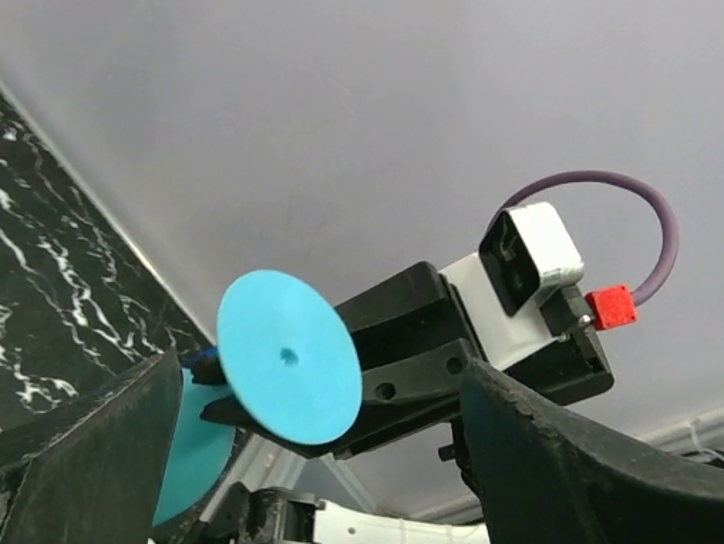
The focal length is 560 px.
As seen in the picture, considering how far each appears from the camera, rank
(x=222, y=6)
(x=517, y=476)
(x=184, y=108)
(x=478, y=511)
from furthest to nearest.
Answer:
(x=478, y=511)
(x=184, y=108)
(x=222, y=6)
(x=517, y=476)

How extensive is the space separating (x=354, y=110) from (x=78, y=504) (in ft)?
1.906

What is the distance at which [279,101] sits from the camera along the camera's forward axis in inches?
25.25

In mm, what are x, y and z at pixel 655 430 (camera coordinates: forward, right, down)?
(705, 364, 198)

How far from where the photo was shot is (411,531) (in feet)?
1.731

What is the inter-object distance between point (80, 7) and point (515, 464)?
0.758 metres

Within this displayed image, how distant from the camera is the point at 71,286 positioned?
614 mm

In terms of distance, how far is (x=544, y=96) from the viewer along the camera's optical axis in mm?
572

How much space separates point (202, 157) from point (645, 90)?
1.611 feet

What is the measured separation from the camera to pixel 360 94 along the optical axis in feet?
2.019

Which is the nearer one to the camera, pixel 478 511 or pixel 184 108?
pixel 184 108

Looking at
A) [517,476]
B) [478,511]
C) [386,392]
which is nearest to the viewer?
[517,476]

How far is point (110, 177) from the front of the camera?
0.742 metres

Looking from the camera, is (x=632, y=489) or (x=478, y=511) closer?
(x=632, y=489)

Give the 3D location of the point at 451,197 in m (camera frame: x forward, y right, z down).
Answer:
(0.639, 0.100, -0.083)

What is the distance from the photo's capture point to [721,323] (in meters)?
0.631

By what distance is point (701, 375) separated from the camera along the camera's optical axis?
66.3 cm

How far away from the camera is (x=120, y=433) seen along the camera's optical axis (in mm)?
102

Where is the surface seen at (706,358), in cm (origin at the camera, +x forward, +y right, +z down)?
(65.3, 39.1, 9.9)

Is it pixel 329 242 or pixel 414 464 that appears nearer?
pixel 329 242

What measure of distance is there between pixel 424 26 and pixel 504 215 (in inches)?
14.87

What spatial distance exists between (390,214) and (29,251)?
41.1 cm
